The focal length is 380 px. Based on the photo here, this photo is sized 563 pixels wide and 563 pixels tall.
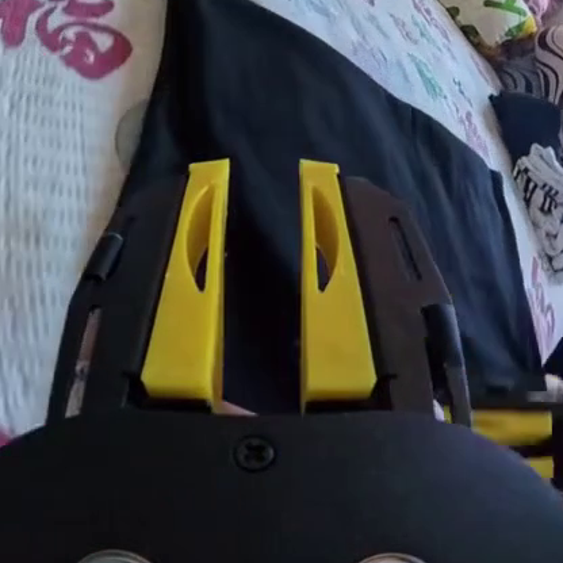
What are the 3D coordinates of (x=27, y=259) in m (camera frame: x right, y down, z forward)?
(-0.125, -0.003, 0.166)

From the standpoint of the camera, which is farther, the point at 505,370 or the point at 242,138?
the point at 505,370

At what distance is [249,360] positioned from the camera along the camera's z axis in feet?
0.782

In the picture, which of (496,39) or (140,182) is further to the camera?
(496,39)

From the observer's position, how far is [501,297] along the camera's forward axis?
1.684ft

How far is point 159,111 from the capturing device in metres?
0.230

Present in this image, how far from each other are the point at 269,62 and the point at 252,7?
2.55 inches

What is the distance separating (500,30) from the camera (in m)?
1.088

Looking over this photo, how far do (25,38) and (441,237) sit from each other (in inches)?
18.16

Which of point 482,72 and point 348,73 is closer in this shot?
point 348,73

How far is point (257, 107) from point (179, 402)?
257mm

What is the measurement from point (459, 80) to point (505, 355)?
25.44 inches

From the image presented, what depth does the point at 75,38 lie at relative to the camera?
8.02 inches

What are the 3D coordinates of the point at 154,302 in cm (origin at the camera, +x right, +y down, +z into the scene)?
(-2.7, 0.5, 8.0)

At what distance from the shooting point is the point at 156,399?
0.231 ft

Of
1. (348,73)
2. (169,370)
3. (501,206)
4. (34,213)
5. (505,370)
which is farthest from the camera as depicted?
(501,206)

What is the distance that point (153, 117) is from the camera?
0.227 metres

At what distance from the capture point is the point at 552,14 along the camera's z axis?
127.2 cm

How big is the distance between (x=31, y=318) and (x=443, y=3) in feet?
5.366

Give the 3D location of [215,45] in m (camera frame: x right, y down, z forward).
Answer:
(-0.052, -0.182, 0.254)

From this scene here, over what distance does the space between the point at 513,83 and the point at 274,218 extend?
5.242ft

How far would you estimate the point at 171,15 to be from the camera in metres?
0.259

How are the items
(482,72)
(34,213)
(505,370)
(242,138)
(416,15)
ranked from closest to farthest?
1. (34,213)
2. (242,138)
3. (505,370)
4. (416,15)
5. (482,72)
